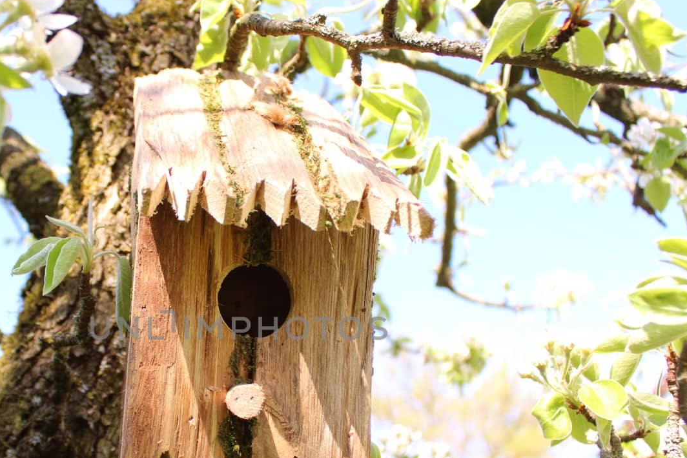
How far is the birdhouse roof from where the picture was taken? Tell me briefly. -> Maybe 59.7 centimetres.
How far is pixel [223, 444] from where the picture was taken? Tell me briefly. -> Maybe 60.8 centimetres.
How far is pixel [179, 327] from where the picture was taken? Tell me briefly. -> Maybe 60.7 centimetres.
How far is pixel [169, 433] from where the picture was taken? Tell me briefly. -> Maybe 59.5 centimetres.
How far is pixel [212, 19] from where the picture was taken? Tell me briefly. -> Maybe 68.5 centimetres.
How far does pixel [169, 433] sit from the birdhouse roof seen at [260, 156]? Tell me briefly. -> Estimated: 16.1 centimetres.
